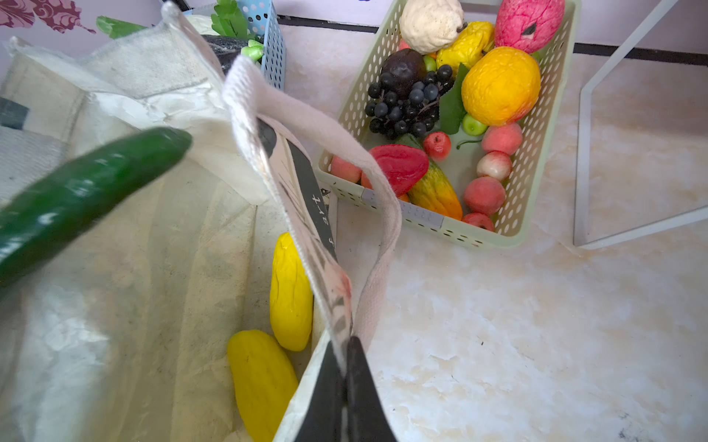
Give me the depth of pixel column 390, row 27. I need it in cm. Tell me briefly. Around 33.2 centimeters.
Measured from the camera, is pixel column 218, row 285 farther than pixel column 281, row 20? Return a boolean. False
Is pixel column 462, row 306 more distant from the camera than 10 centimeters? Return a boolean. True
